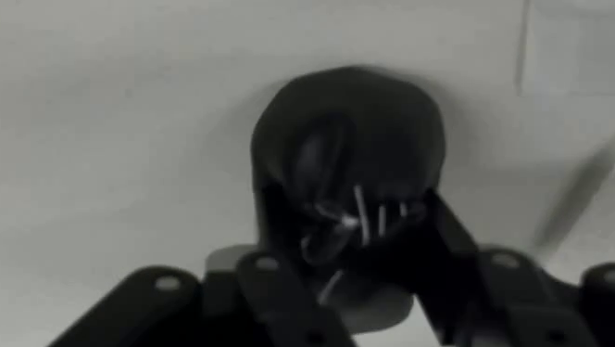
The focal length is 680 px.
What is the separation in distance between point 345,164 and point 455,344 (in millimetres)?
43

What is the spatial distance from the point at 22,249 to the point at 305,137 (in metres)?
0.115

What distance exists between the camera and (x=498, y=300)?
4.57 inches

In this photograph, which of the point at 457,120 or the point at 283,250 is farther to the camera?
the point at 457,120

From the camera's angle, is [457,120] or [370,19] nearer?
[370,19]

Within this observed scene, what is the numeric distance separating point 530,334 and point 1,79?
0.443 ft

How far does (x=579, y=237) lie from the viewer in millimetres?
218

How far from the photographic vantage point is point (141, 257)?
21.8 centimetres

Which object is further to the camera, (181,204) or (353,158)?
(181,204)

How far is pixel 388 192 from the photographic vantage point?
0.153m

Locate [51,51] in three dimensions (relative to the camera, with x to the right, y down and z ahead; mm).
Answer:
(-63, -30, 161)

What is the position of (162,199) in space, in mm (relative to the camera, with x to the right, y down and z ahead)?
(-43, 8, 199)

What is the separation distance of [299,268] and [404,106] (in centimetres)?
4.4

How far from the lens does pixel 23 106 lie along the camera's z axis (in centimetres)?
17.2

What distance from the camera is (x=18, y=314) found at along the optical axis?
23.9cm

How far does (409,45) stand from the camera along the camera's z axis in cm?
16.5

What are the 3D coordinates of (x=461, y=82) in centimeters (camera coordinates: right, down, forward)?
(3.8, -2.3, 17.4)

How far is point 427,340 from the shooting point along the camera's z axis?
0.845 feet

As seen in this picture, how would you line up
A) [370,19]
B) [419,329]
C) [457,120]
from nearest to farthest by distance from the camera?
[370,19]
[457,120]
[419,329]

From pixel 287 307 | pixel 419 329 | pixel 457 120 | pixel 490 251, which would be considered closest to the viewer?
pixel 287 307

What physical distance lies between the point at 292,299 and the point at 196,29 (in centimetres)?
7.5

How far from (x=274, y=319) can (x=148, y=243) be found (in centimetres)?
11.9

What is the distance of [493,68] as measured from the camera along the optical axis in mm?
171
